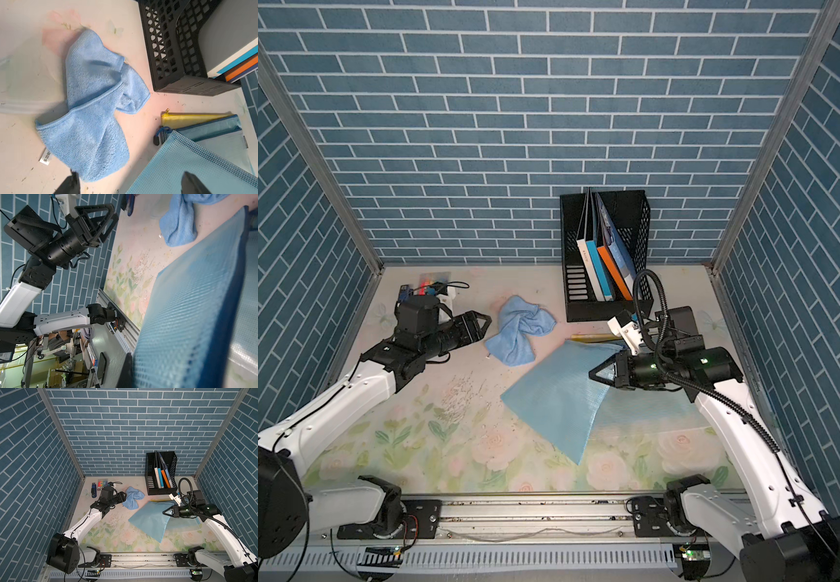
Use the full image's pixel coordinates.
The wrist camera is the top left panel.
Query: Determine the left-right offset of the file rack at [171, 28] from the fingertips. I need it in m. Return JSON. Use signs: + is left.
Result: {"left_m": -0.089}
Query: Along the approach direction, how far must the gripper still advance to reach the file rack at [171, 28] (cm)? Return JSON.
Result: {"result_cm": 31.6}
